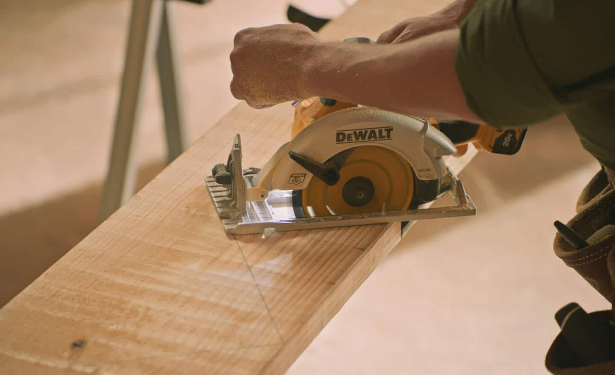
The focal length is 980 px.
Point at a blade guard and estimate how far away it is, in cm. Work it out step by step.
Position in the image: (351, 136)
Endpoints: (251, 179), (441, 133)
Size in pixels = √((441 - 251)² + (179 - 133)²) = 195 px
True size ≈ 19.1 cm
Depth = focal length × true size / size in pixels = 980 × 19.1 / 195 = 96.0 cm
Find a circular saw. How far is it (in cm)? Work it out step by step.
Position in the image: (350, 171)
Endpoints: (210, 193), (520, 141)
Size in pixels = √((520 - 210)² + (193 - 141)²) = 314 px
True size ≈ 31.5 cm
Depth = focal length × true size / size in pixels = 980 × 31.5 / 314 = 98.3 cm
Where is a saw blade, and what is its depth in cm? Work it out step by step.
Position in the image: (361, 186)
Endpoints: (293, 206), (411, 170)
Size in pixels = √((411 - 293)² + (206 - 170)²) = 123 px
True size ≈ 12.5 cm
Depth = focal length × true size / size in pixels = 980 × 12.5 / 123 = 99.6 cm
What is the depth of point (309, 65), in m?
0.89
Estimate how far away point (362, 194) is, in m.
0.99
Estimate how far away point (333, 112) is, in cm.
95.9
